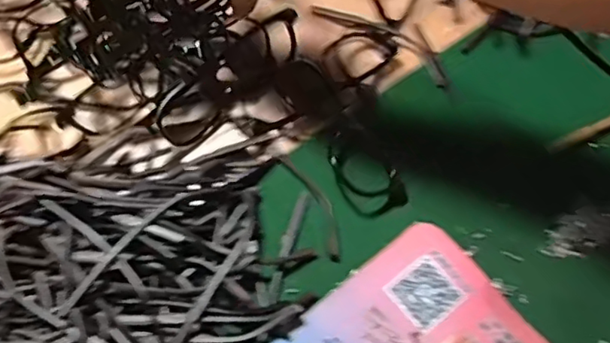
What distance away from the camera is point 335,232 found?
1.419ft

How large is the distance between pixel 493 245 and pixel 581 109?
0.17 m

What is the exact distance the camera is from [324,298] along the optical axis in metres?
0.41

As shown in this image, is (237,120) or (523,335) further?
(237,120)

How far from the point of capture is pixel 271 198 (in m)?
0.44

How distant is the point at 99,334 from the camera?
378 mm

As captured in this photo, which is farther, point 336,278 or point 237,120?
point 237,120

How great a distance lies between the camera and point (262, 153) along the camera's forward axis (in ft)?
1.50

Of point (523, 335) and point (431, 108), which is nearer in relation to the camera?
point (523, 335)

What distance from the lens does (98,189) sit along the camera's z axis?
1.333 feet

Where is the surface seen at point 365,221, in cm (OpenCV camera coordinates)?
(4.3, 3.6, 43.7)

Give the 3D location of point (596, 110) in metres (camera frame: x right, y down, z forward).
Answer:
(0.247, -0.052, 0.511)

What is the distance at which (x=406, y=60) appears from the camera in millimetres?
492

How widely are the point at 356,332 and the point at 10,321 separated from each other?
0.715 feet

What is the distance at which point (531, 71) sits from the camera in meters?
0.51

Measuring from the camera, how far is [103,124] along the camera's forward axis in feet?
1.52

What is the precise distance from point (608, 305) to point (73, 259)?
0.36 metres

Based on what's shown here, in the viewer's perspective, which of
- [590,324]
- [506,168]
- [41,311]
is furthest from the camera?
[506,168]

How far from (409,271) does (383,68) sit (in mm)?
168

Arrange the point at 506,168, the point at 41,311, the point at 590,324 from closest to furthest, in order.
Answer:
1. the point at 41,311
2. the point at 590,324
3. the point at 506,168

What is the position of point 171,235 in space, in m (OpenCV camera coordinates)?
(-0.086, 0.041, 0.391)

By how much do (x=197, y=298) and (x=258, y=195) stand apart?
3.48 inches

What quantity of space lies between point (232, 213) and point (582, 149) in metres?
0.27
